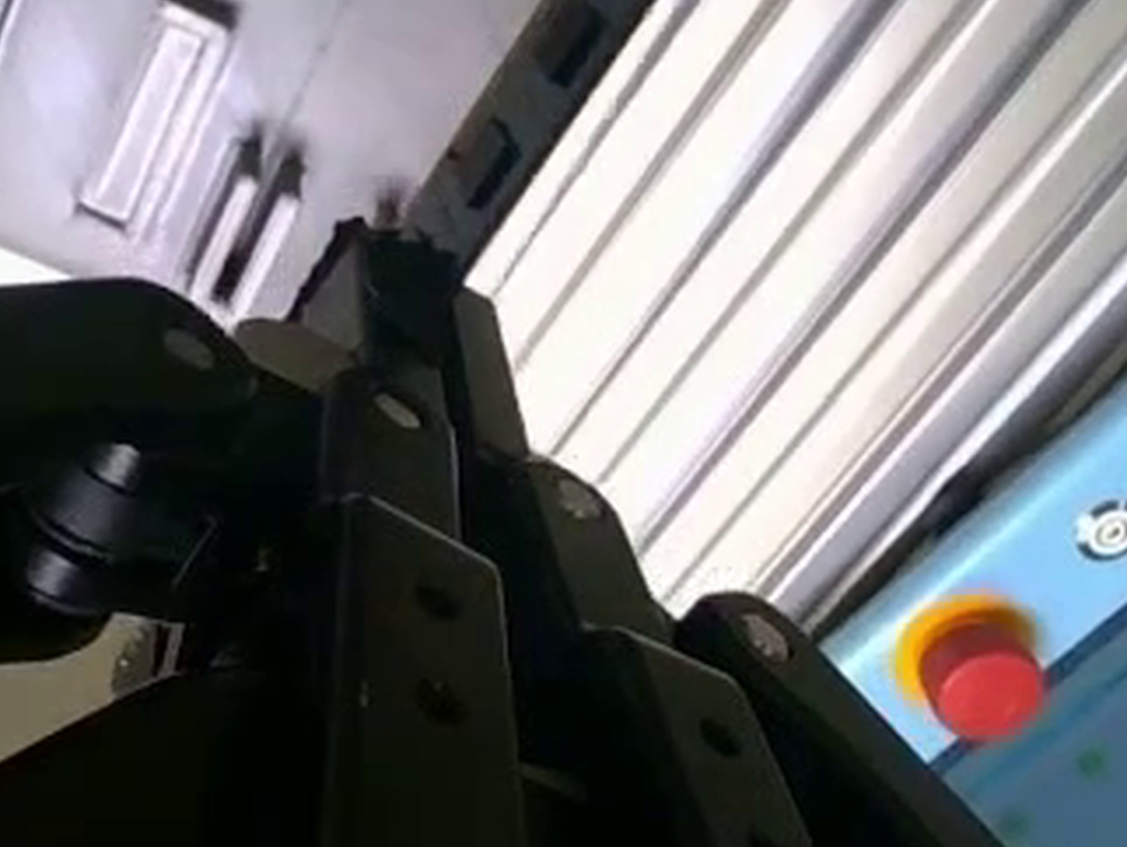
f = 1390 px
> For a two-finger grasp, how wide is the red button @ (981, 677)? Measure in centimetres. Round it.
roughly 3 cm
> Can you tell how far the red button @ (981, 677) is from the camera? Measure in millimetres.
It's 346 mm away.
